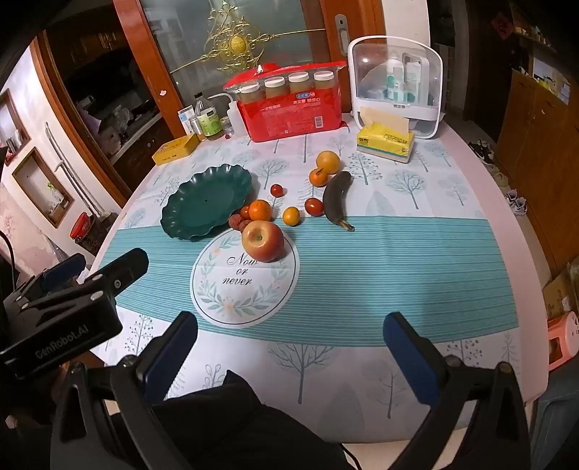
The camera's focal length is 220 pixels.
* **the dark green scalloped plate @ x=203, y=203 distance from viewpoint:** 50 cm
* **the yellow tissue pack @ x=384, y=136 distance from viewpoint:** 44 cm
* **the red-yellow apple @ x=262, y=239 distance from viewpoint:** 34 cm
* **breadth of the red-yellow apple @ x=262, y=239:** 7 cm
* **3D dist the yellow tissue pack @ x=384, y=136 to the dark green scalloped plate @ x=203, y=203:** 46 cm
